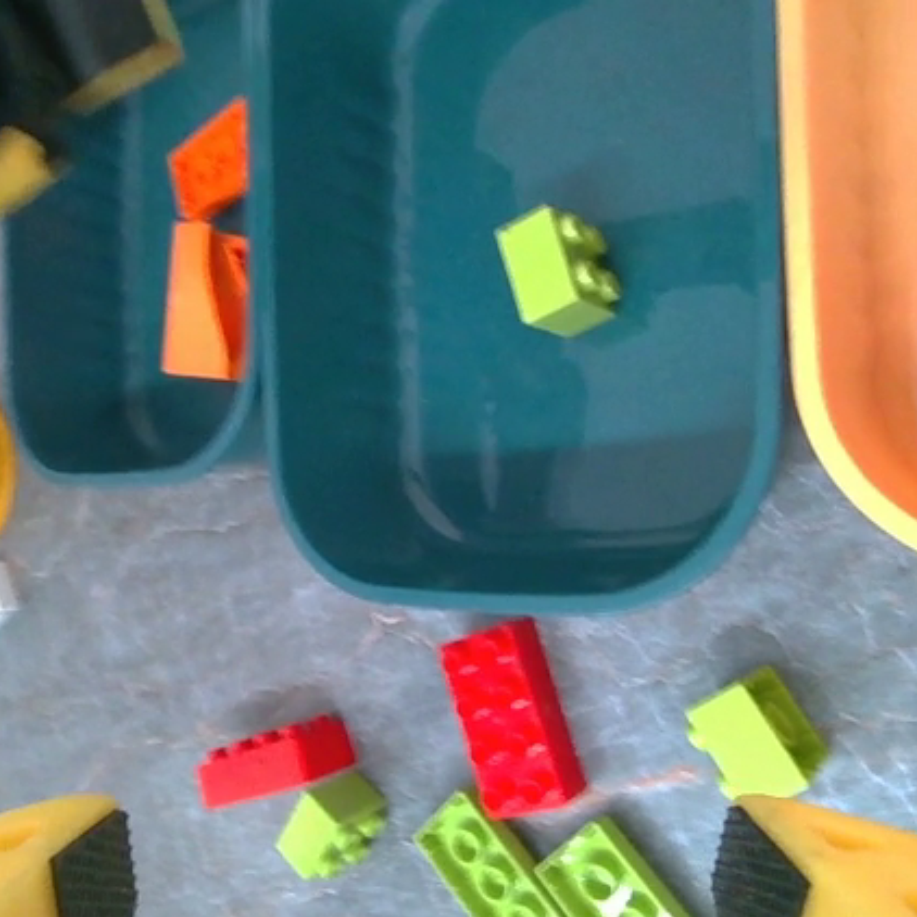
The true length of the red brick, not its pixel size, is 6.3 centimeters.
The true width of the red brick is 3.6 centimeters.
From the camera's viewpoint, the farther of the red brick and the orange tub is the red brick.
